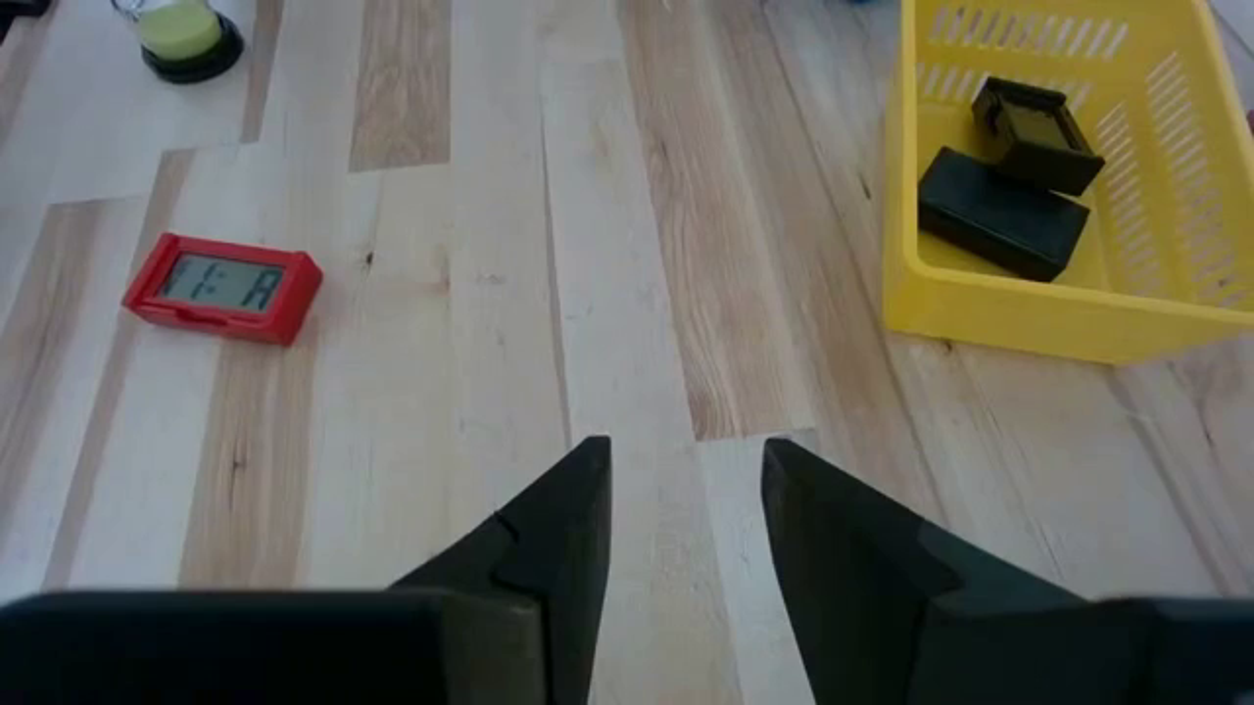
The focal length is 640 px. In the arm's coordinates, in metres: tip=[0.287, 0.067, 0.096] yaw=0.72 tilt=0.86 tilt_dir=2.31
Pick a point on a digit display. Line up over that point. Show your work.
Digit display: pixel (220, 282)
Where the gripper would land: (667, 577)
Error right in the image ≈ -0.174 m
Error up in the image ≈ 0.108 m
Image right, in the arm's axes = (cos(yaw), sin(yaw)) = (cos(0.72), sin(0.72)) = (0.752, 0.659)
Image up, in the arm's axes = (-sin(yaw), cos(yaw)) = (-0.659, 0.752)
Move = error right × image right + error up × image up = -0.174 × (0.752, 0.659) + 0.108 × (-0.659, 0.752) = (-0.202, -0.033) m
Goal = tip + move = (0.287, 0.067) + (-0.202, -0.033) = (0.085, 0.034) m
Length of the move = √((-0.202)² + (-0.033)²) = 0.205 m
Already lined up (within 0.02 m)? 0.205 ≥ 0.02, so no
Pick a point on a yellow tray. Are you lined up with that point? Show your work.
Yellow tray: pixel (1125, 47)
Where the gripper would land: (667, 577)
Error right in the image ≈ 0.188 m
Error up in the image ≈ 0.196 m
Image right, in the arm's axes = (cos(yaw), sin(yaw)) = (cos(0.72), sin(0.72)) = (0.752, 0.659)
Image up, in the arm's axes = (-sin(yaw), cos(yaw)) = (-0.659, 0.752)
Move = error right × image right + error up × image up = 0.188 × (0.752, 0.659) + 0.196 × (-0.659, 0.752) = (0.012, 0.271) m
Goal = tip + move = (0.287, 0.067) + (0.012, 0.271) = (0.299, 0.338) m
Length of the move = √(0.012² + 0.271²) = 0.271 m
Lined up (within 0.02 m)? 0.271 ≥ 0.02, so no
